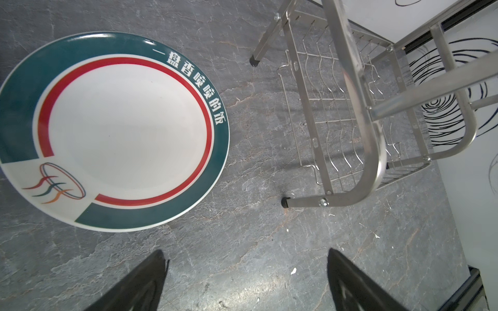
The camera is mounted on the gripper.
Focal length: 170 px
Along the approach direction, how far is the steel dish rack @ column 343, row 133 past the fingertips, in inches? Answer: Close to 11.6 in.
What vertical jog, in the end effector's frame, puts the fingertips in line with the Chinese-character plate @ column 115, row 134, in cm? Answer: Move the gripper 2.4 cm up.
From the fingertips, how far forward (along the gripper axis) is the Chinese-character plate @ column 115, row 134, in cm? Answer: 12.0 cm or so.
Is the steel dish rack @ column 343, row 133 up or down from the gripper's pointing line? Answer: It's down in the gripper's frame.
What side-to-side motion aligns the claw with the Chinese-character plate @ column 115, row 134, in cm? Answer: That's 14.2 cm to the left.
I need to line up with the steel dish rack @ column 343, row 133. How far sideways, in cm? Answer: Close to 21.1 cm to the right.
